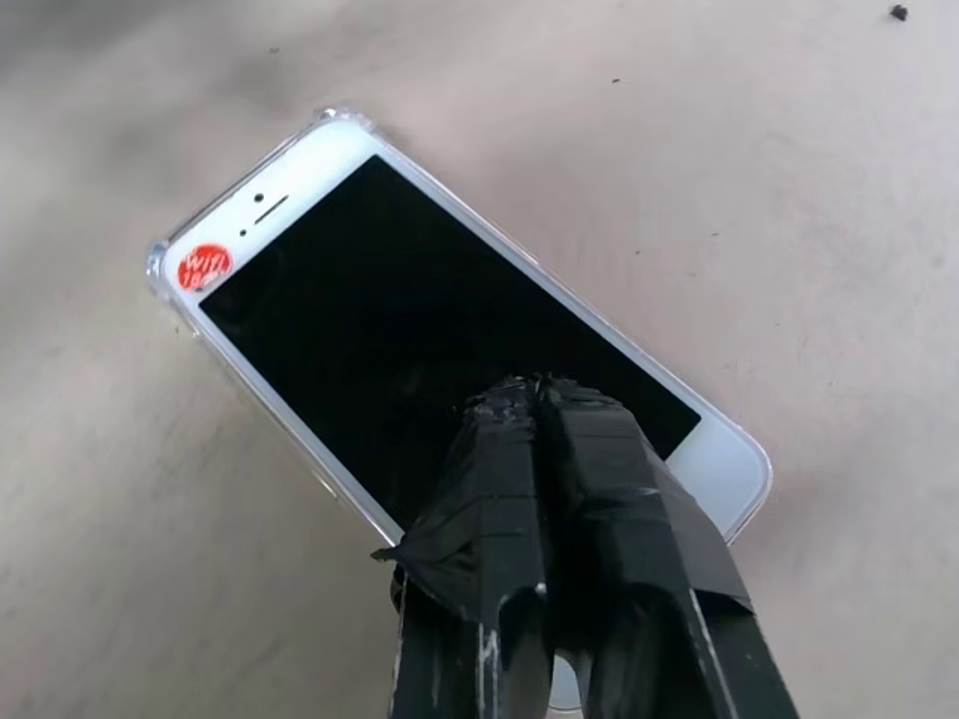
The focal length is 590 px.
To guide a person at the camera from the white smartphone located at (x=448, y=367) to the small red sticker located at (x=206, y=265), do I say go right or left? Left.
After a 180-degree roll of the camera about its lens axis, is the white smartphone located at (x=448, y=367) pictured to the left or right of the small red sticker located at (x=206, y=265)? Left.
